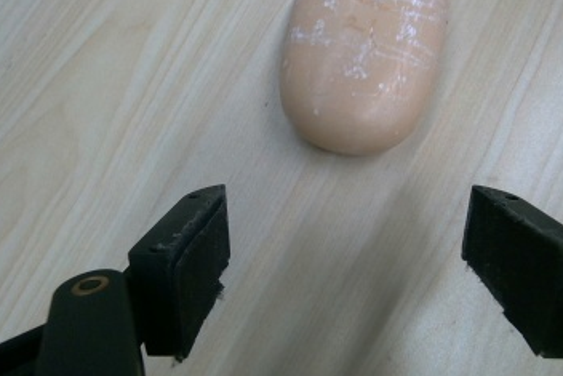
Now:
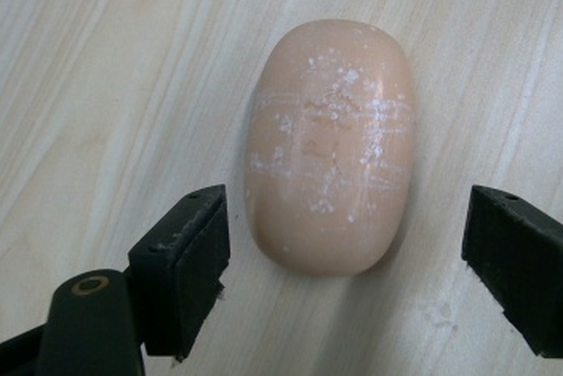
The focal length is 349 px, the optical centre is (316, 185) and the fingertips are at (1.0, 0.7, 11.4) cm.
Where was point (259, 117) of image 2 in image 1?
out of view
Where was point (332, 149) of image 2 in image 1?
[370, 24]
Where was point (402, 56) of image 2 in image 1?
out of view
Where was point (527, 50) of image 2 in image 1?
out of view
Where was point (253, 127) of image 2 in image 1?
[297, 7]
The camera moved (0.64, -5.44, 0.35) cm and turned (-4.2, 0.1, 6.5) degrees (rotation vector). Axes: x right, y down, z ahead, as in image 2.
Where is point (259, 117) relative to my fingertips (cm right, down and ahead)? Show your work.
Match in image 1: out of view, so can't triangulate
Depth by eye ~ 11.9 cm
Right of the camera = (x - centre x) * depth / focal length = (259 - 316) * 11.9 / 349 = -1.9 cm
Down from the camera = (y - centre y) * depth / focal length = (117 - 185) * 11.9 / 349 = -2.3 cm
Offset = (right, down, depth) - fingertips = (-1.9, -2.3, 11.9) - (1.0, 0.7, 11.4) = (-2.9, -3.0, 0.5) cm
Would the fingertips close on that exact spot? no
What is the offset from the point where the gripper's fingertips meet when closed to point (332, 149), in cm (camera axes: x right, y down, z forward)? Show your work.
Match in image 1: (370, 24)
Lens distortion: small
Without the rotation = (370, 24) rotated by (4.2, -0.1, -6.5) degrees = (351, -13)
Shift in y = -13 - 149 = -162 px
Pixels from centre = -13 - 185 = -198 px
Depth = (focal length * move down - pixels from centre * move ahead) / shift = (349 * (-5.44) - (-198) * 0.35) / (-162) = (-1898.56 - (-69.3)) / (-162) = -1829.26 / (-162) = 11.3 cm
Right of the camera = (x - centre x) * depth / focal length = (332 - 316) * 11.3 / 349 = 0.5 cm
Down from the camera = (y - centre y) * depth / focal length = (149 - 185) * 11.3 / 349 = -1.2 cm
Offset = (right, down, depth) - fingertips = (0.5, -1.2, 11.3) - (1.0, 0.7, 11.4) = (-0.5, -1.9, -0.1) cm
Would the fingertips close on that exact spot? no
